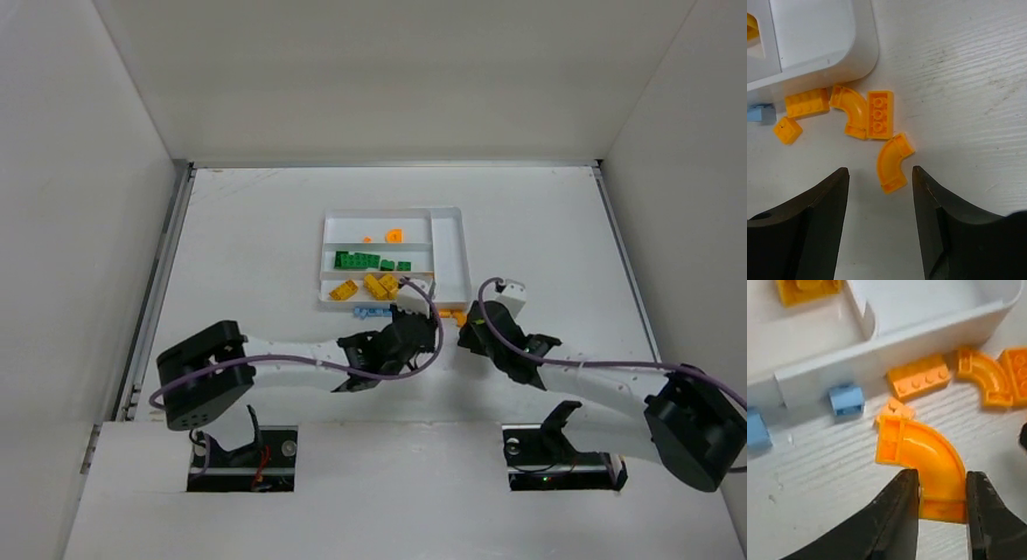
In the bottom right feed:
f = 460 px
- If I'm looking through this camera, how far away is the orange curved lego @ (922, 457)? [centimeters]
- Around 14.9cm.
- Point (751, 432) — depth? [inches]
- It's about 9.0in away.
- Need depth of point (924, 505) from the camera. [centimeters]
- About 14.8cm from the camera.
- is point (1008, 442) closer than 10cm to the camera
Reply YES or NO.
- NO
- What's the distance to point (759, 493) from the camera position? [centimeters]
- That's 23.5cm.
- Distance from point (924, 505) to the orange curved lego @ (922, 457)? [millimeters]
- Straight line: 16mm.
